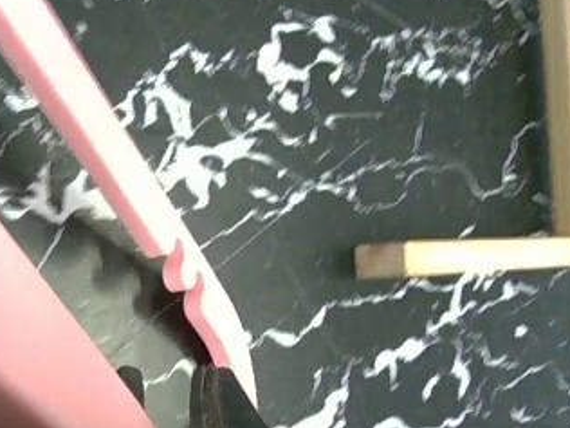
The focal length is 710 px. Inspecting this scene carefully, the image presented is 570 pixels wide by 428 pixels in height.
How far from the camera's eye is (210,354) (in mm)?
226

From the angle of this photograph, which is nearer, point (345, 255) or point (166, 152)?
point (166, 152)

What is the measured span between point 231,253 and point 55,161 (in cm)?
6.6

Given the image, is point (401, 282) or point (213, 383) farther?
point (401, 282)

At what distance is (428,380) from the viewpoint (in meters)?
0.293

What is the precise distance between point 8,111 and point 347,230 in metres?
0.131

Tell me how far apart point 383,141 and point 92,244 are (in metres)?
0.132

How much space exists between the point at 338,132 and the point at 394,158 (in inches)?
1.22

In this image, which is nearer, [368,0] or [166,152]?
[166,152]

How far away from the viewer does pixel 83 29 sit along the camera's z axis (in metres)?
0.210

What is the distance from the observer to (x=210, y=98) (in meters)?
0.237

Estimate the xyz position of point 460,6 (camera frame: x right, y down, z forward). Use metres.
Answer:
(0.075, -0.089, 0.329)

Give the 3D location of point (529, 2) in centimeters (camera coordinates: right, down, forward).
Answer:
(11.5, -9.9, 36.3)

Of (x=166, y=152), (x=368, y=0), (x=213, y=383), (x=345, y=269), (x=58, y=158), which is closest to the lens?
(x=213, y=383)

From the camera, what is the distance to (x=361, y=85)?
284 mm

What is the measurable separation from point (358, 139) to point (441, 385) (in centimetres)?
10.8

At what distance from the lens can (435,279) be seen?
0.989 ft

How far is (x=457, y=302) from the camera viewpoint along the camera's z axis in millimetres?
310

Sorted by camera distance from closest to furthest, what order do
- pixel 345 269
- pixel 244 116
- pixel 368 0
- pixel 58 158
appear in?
pixel 58 158 → pixel 244 116 → pixel 345 269 → pixel 368 0

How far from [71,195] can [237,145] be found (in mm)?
63

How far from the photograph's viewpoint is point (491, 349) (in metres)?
0.322

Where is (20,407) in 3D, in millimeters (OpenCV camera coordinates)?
(-24, 17, 60)

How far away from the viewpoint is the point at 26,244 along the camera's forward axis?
0.626 ft
